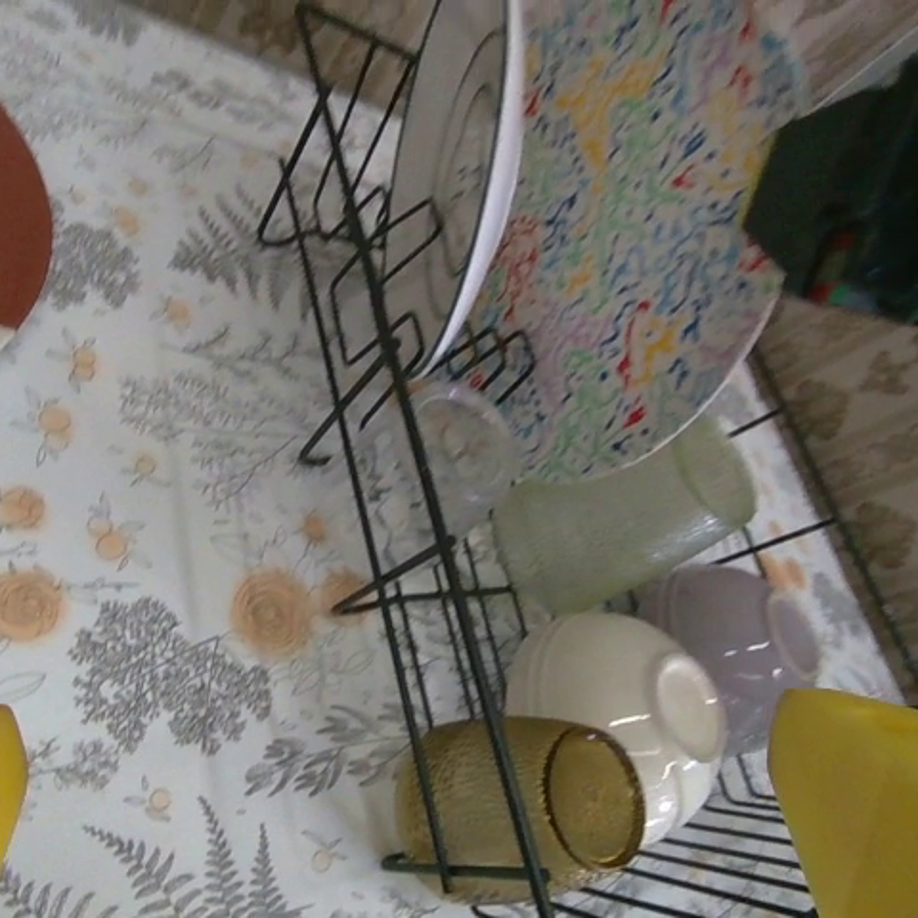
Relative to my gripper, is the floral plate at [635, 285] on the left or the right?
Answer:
right
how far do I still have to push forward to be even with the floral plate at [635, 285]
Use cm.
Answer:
26.2 cm
